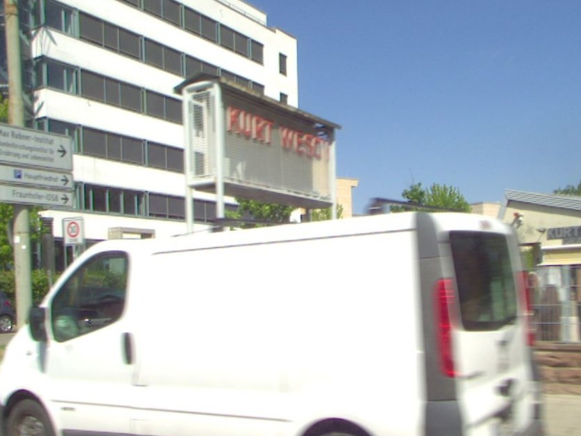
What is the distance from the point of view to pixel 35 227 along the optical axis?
102 ft

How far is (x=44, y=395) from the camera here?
5.55 m

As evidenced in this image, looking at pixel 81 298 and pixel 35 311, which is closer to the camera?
pixel 81 298

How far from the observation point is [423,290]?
5673 mm

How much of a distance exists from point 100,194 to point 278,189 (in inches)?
1310

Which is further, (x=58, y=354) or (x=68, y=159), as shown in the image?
(x=68, y=159)

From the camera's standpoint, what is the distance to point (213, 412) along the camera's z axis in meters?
4.55

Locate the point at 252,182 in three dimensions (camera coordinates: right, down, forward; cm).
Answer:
(-75, -65, 1349)

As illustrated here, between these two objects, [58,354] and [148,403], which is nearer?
[148,403]

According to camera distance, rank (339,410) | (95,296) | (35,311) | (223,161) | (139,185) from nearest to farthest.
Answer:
1. (339,410)
2. (95,296)
3. (35,311)
4. (223,161)
5. (139,185)

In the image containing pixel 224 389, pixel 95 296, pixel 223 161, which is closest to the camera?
pixel 224 389

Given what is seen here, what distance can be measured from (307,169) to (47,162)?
226 inches

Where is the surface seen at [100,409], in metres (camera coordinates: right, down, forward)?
(-1.49, 1.43, 5.18)

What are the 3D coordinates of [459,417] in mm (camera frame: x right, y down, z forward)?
(1304, 1482, 5181)

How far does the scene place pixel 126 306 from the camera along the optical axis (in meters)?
5.11

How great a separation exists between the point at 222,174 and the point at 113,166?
30.4 metres

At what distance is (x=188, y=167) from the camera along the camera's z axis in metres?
11.7

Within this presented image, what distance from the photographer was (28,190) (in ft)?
48.4

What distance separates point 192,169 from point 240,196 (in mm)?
1389

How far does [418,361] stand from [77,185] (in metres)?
37.1

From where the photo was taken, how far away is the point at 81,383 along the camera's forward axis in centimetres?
535

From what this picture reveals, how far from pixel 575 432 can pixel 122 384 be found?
159 inches

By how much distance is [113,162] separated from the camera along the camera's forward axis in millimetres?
41661
